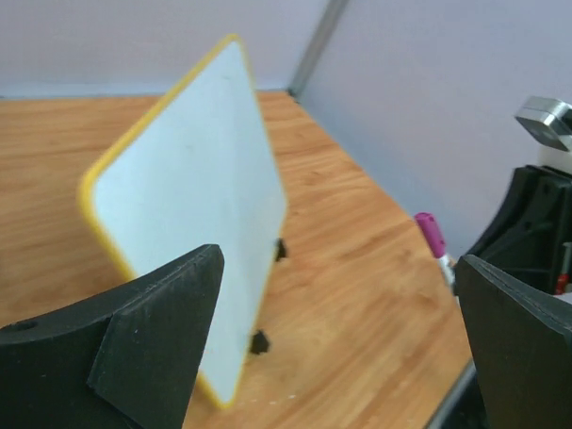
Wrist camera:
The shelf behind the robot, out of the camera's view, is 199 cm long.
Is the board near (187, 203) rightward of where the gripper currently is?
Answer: no
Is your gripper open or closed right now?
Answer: My gripper is open, with its two dark fingers far apart.
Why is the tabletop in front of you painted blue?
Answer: It isn't blue; it's brown and looks like wood.
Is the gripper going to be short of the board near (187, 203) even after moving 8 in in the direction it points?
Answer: no
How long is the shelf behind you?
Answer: The shelf behind me is 199 cm long.
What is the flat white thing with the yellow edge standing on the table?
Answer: It looks like a small whiteboard with a yellow frame.
